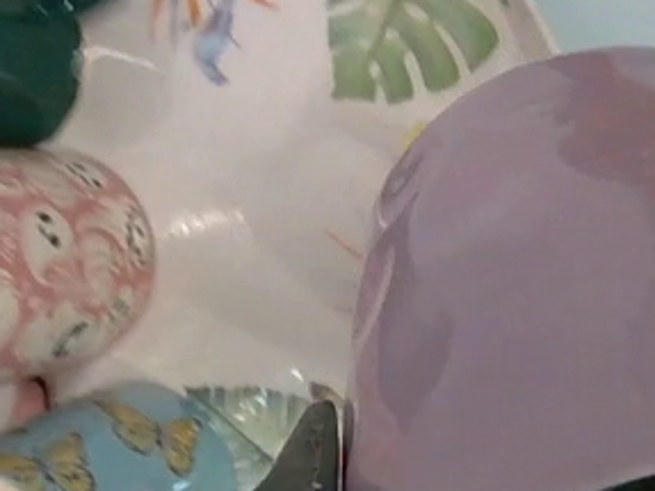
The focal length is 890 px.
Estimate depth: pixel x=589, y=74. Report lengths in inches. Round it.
Approximately 5 inches.

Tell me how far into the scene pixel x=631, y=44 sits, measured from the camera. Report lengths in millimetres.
That's 313 millimetres.

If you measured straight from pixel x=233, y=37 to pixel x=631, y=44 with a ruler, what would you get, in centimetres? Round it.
Close to 15 centimetres.

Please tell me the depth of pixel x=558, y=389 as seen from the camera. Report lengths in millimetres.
Somewhere near 79 millimetres.

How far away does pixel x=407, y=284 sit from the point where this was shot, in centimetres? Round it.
Roughly 11 centimetres.

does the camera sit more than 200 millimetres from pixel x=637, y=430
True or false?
false

